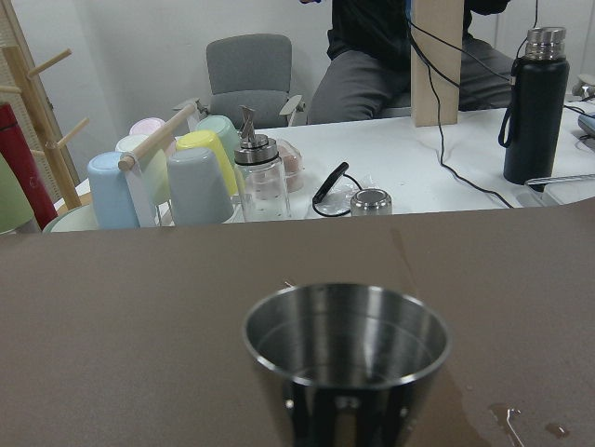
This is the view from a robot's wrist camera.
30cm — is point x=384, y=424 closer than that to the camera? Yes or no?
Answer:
Yes
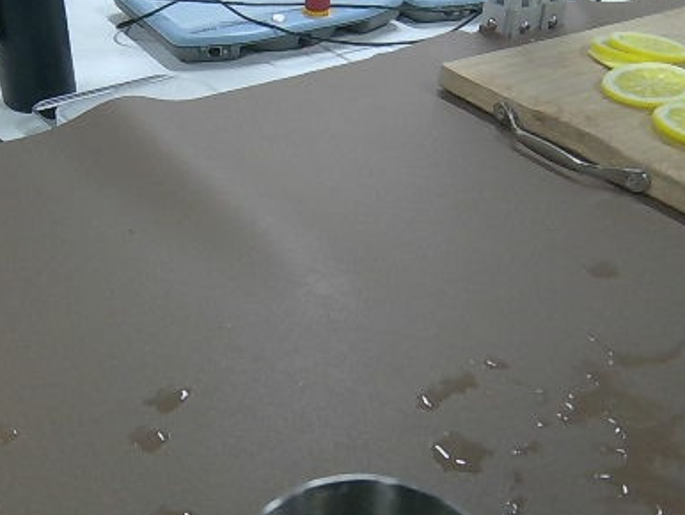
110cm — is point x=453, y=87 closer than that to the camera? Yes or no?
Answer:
Yes
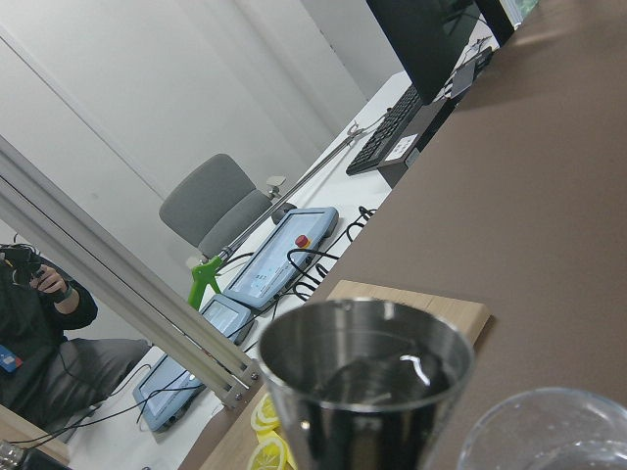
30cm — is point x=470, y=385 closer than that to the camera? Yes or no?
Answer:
No
